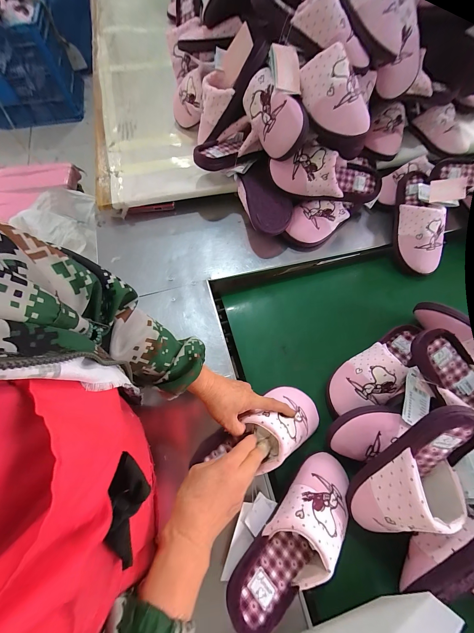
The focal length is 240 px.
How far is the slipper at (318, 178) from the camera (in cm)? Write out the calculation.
Edges: (268, 166), (380, 180)
Real size parallel to the image plane ≈ 23.3 cm
Size in pixels = √((380 - 268)² + (180 - 166)²) = 113 px
Distance from the camera = focal length × real size / size in pixels = 240 × 23.3 / 113 = 49.5 cm
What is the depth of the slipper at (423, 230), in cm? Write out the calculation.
Edges: (420, 171), (414, 274)
Real size parallel to the image plane ≈ 22.8 cm
Size in pixels = √((420 - 414)² + (274 - 171)²) = 103 px
Distance from the camera = focal length × real size / size in pixels = 240 × 22.8 / 103 = 53.1 cm
